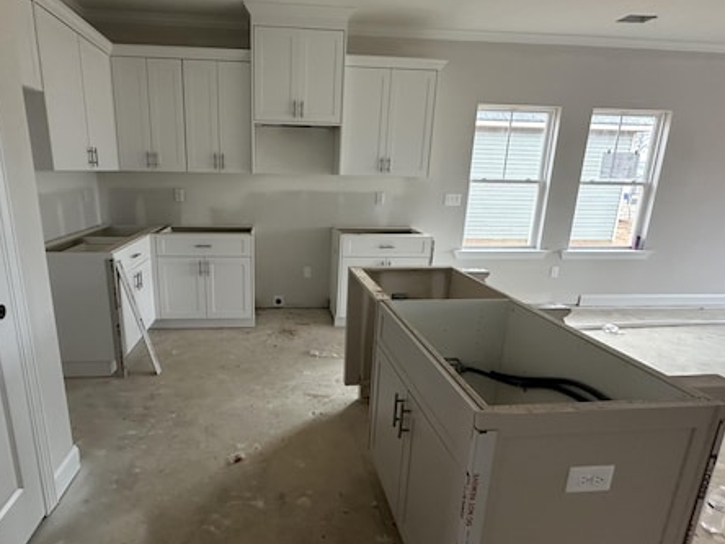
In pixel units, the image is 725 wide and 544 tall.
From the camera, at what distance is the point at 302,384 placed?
292cm

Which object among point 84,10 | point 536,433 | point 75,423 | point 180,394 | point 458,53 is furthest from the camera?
point 458,53

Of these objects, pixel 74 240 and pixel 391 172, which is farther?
pixel 391 172

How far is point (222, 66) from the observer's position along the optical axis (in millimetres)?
3556

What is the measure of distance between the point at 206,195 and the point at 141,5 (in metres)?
1.64

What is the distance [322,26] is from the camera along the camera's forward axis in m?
3.57

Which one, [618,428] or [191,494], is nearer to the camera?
[618,428]

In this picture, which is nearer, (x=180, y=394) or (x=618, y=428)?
(x=618, y=428)

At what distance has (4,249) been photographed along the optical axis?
1.34 m

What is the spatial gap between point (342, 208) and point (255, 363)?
1913 mm

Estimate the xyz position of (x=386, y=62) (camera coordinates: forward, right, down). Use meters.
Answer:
(3.87, 0.17, -1.83)

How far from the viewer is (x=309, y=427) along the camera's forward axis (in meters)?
2.44

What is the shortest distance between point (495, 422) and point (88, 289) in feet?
8.81

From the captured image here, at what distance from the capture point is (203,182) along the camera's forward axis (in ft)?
13.2

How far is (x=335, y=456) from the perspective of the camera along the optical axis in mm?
2211

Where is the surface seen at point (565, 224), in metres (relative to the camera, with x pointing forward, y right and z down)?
(4.91, 2.10, -0.49)

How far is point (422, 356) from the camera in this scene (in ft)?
4.49

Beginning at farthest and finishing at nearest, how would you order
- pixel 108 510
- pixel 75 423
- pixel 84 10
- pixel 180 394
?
1. pixel 84 10
2. pixel 180 394
3. pixel 75 423
4. pixel 108 510

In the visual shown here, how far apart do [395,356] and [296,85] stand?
2.84 m

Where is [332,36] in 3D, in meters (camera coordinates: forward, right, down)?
(3.60, -0.28, -1.95)

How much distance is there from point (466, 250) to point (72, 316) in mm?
3701

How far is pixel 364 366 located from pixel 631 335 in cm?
299

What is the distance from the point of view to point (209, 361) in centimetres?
312
